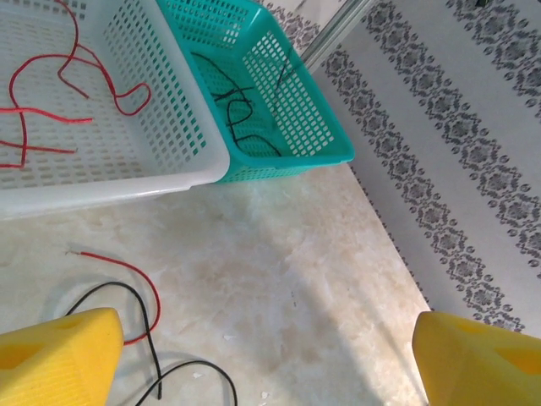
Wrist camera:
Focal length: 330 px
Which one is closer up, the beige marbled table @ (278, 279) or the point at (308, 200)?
The beige marbled table @ (278, 279) is nearer the lens.

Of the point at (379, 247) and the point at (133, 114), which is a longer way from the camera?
The point at (379, 247) lies farther out.

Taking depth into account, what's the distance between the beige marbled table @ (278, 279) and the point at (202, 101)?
That's roughly 247 mm.

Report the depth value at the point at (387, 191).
Close to 745 mm.

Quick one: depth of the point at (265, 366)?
Depth: 374 mm.

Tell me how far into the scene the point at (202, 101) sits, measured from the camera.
Close to 371 mm.

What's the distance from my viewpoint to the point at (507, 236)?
It's roughly 594 mm from the lens.

